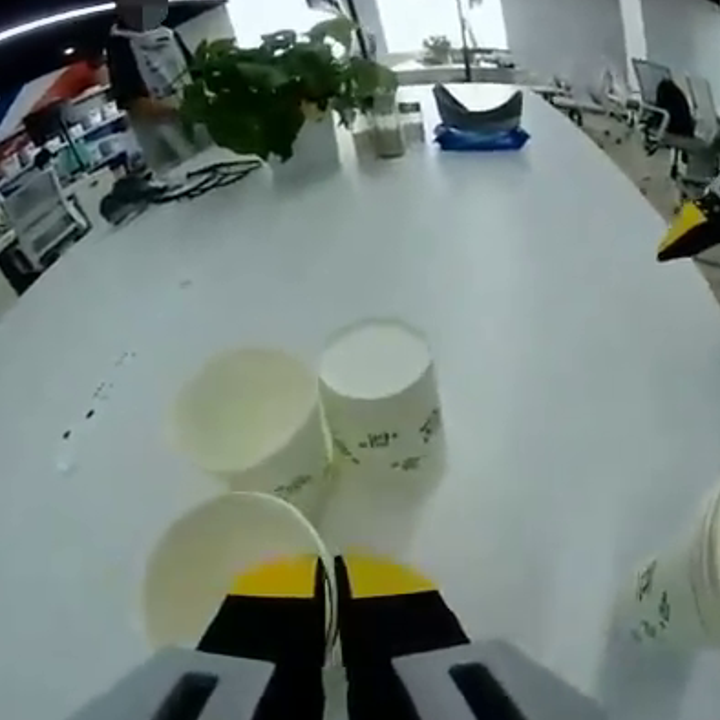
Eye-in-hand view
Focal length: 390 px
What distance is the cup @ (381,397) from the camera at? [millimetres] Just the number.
155
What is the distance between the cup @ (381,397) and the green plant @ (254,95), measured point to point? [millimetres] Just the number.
552
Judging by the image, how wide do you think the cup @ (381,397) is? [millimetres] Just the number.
51
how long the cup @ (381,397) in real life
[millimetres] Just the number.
72
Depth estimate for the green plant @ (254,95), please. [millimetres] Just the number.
472
